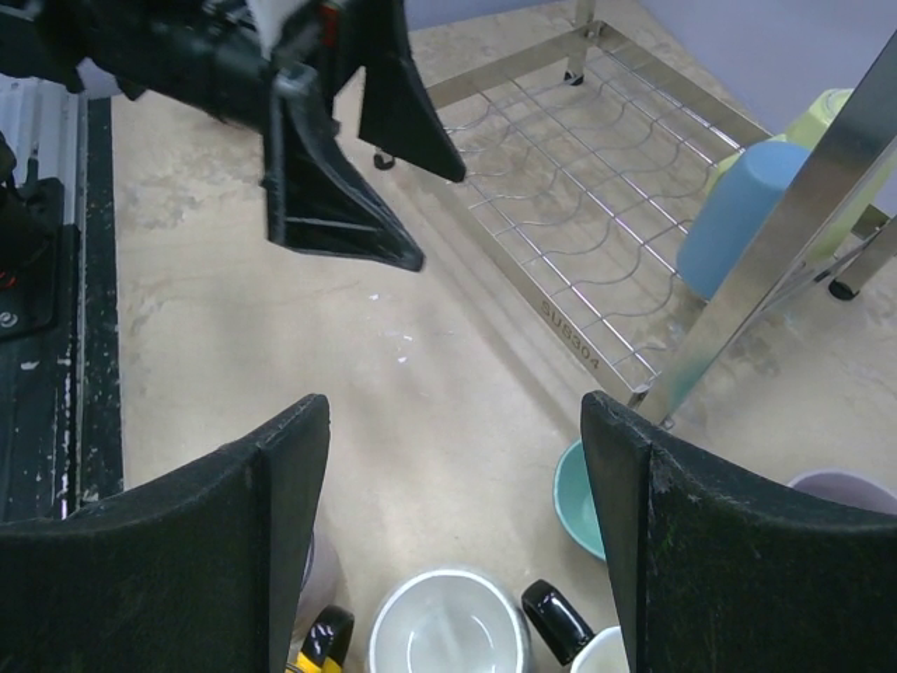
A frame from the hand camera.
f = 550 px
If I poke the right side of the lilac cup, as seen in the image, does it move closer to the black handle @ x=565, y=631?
yes
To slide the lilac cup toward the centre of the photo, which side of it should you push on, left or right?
right
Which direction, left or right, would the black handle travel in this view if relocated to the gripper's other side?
left
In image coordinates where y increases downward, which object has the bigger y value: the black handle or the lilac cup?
the black handle
